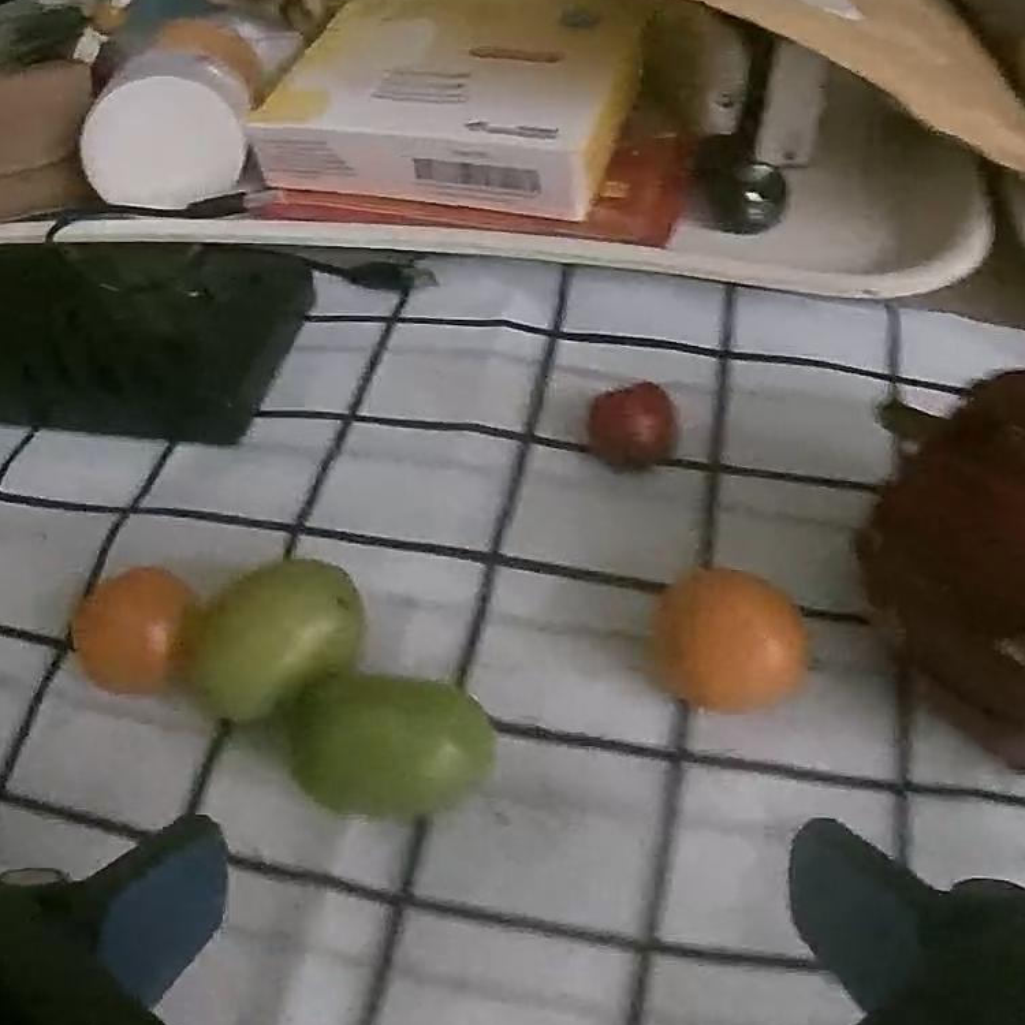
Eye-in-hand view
If the arm slides the small dark red fruit seen at (x=634, y=424) to the left in the image, does that move it toward or away from the black power bank?
Toward
If one person said the small dark red fruit seen at (x=634, y=424) is left of the black power bank and another said the black power bank is left of the small dark red fruit seen at (x=634, y=424), which claim would be wrong, the second claim or the first claim?
The first claim
Scanned at equal distance, which of the small dark red fruit seen at (x=634, y=424) or the black power bank would fill fewer pixels of a time-of-flight sensor's image?
The small dark red fruit
